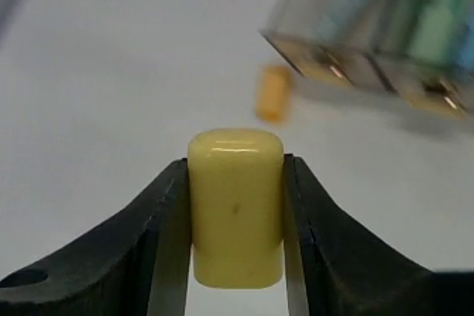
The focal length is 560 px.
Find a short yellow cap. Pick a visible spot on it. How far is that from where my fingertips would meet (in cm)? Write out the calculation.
Where the fingertips would meet: pixel (238, 173), depth ~ 14.9 cm
Short yellow cap: pixel (234, 206), depth ~ 13.4 cm
Ahead = object depth - fingertip depth = 13.4 - 14.9 = -1.5 cm
Right of the fingertips ~ 0.0 cm
Down from the fingertips ~ 0.6 cm
Distance = sqrt(ahead**2 + right**2 + down**2) = sqrt((-1.5)**2 + 0.0**2 + 0.6**2) = 1.6 cm
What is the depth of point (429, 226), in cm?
35.2
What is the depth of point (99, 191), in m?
0.480
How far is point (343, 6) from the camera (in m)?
0.410
